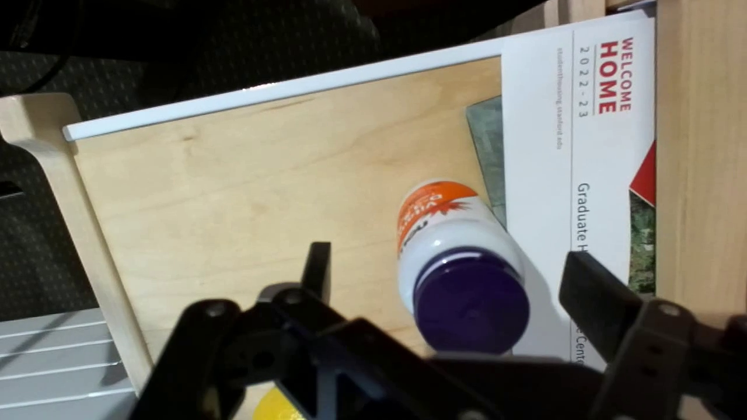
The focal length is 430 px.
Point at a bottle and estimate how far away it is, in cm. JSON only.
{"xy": [460, 273], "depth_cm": 15.3}
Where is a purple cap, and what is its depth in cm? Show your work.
Position in the image: (470, 299)
Endpoints: (413, 297), (528, 302)
Size in the image = √((528 − 413)² + (302 − 297)²) = 115 px
Actual size ≈ 4.1 cm
Depth = focal length × actual size ÷ size in the image = 430 × 4.1 ÷ 115 = 15.3 cm
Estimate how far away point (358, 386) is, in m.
0.09
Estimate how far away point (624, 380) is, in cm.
8.1
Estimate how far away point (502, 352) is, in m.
0.16
